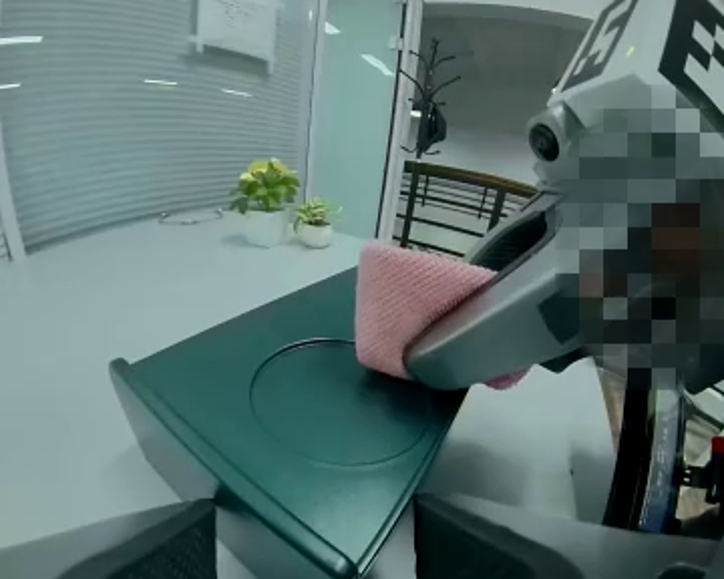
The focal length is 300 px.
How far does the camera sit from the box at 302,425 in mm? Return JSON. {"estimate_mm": 106}
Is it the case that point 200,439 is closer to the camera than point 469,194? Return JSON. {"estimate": true}
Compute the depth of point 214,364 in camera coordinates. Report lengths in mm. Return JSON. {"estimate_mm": 129}
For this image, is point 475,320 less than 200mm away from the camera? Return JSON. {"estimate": true}
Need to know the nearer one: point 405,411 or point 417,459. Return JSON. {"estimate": "point 417,459"}
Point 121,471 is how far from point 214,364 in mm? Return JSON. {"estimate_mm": 97}
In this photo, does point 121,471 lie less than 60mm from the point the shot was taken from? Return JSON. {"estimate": false}
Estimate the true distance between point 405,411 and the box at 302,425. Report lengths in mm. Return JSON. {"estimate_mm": 44}
